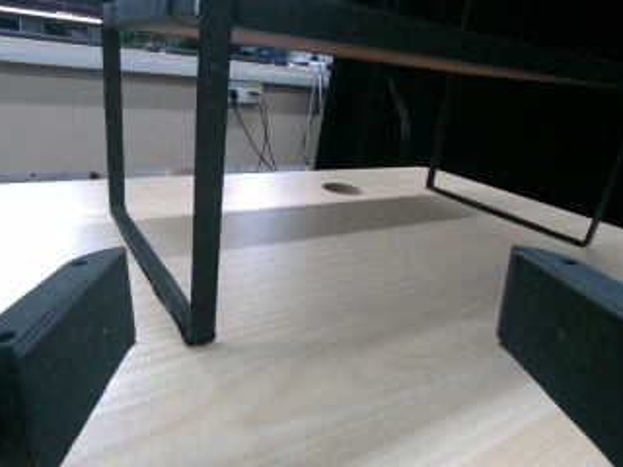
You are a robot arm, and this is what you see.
Operator: What distance separates the point at 39,166 from the camera? No need to be exact.
Robot: About 1229 mm
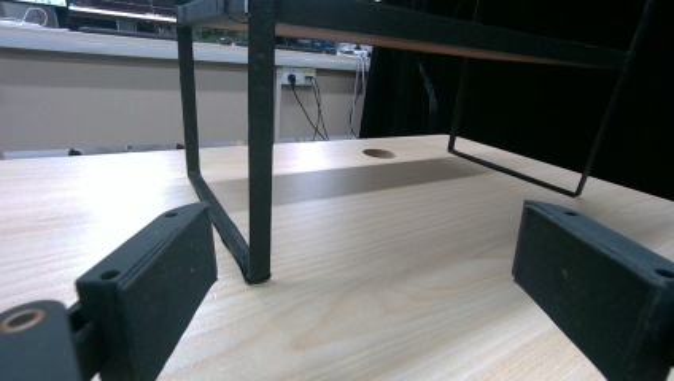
Operator: What distance separates the point at 307,277 from the camera? No need to be exact.
Robot: About 186 mm
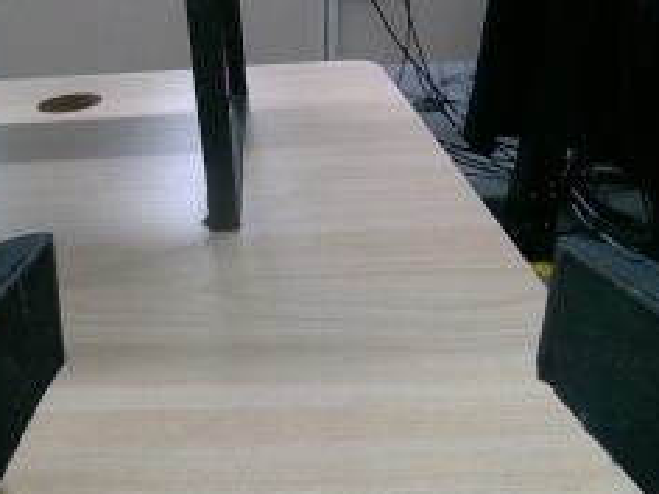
Operator: What distance separates the point at 20,54 from the camera? No need to be exact.
Robot: About 1350 mm
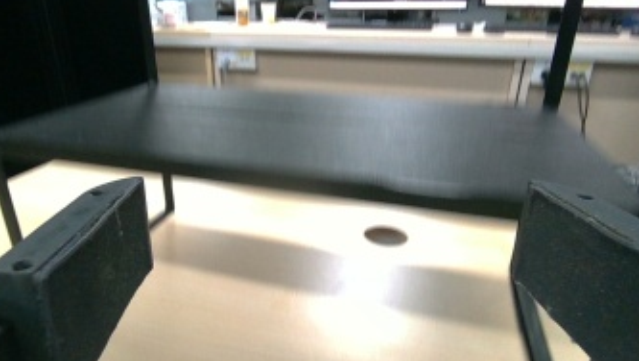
Operator: What distance separates the point at 309,271 from the camera? No need to be exact.
Robot: About 353 mm
